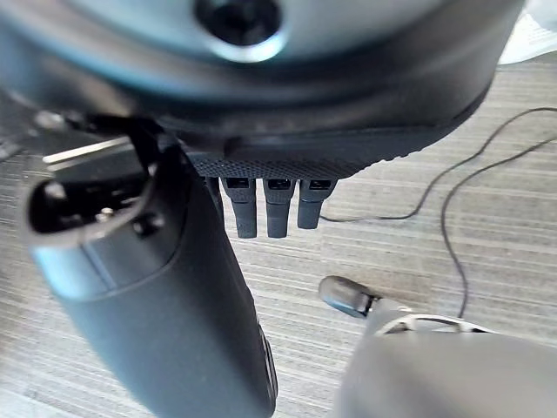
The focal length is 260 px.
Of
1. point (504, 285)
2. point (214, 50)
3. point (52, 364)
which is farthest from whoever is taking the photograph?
point (52, 364)

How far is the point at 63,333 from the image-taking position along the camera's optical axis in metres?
0.796

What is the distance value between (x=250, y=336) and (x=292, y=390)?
2.215 feet

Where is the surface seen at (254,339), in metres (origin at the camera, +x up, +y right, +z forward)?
(-0.039, -0.007, 0.084)

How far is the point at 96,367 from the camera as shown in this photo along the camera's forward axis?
0.749m

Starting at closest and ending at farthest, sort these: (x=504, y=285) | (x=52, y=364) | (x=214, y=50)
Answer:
(x=214, y=50)
(x=504, y=285)
(x=52, y=364)

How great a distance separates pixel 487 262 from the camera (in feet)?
1.875

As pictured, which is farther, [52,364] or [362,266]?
[52,364]

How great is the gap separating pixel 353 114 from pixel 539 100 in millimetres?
827

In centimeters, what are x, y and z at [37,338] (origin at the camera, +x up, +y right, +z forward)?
(-38.1, -75.9, 82.1)

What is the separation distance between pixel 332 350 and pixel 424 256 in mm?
309

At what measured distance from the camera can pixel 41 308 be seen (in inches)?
32.73

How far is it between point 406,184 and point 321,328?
0.405m

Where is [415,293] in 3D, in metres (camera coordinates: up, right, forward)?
(-0.171, 0.315, 0.596)

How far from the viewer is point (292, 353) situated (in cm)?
64.5

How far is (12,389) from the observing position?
833 mm

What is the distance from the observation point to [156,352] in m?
0.061

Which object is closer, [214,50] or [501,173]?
[214,50]

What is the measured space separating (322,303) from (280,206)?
0.542 m

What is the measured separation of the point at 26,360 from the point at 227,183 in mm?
1159

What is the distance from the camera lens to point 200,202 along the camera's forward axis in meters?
0.063

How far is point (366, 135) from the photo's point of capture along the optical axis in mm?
60

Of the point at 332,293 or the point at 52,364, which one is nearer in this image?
the point at 332,293
